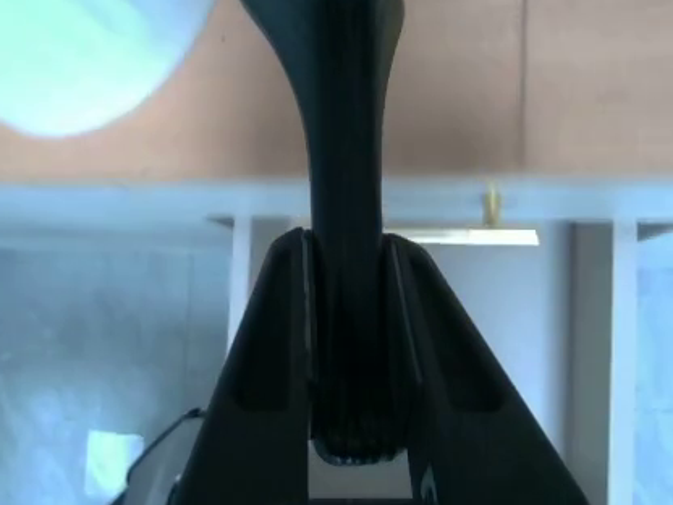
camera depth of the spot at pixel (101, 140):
26.5 cm
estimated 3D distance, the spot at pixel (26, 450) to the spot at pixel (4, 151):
118.3 cm
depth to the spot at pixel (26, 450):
118.4 cm
